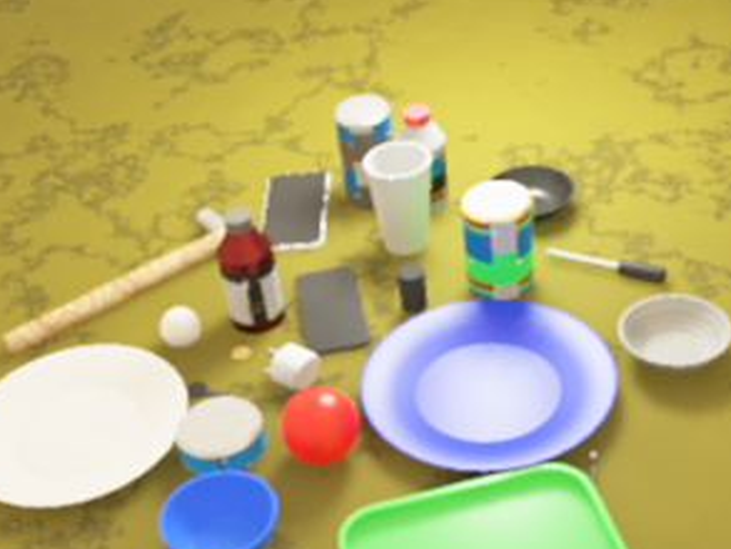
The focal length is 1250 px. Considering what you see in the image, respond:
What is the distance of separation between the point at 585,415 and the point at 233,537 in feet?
1.151

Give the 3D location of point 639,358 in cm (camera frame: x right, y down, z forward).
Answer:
(26.7, 8.2, 121.6)

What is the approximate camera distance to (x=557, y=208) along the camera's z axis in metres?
1.432

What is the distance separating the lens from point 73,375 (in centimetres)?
132.1

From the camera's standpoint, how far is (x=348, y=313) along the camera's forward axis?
135.7cm

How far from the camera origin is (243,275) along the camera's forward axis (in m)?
1.311

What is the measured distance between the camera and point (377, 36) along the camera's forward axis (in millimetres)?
1892

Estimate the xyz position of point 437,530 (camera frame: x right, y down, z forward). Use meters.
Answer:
(0.065, 0.228, 1.101)

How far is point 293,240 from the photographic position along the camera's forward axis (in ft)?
4.852

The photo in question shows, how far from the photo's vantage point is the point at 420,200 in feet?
4.599

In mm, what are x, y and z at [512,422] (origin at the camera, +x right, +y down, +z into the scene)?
(142, 143, 1199)

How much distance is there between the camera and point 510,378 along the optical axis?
1.251 meters

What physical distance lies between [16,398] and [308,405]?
1.135ft

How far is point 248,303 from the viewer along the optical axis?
1.333 metres

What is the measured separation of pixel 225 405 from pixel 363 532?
0.203m
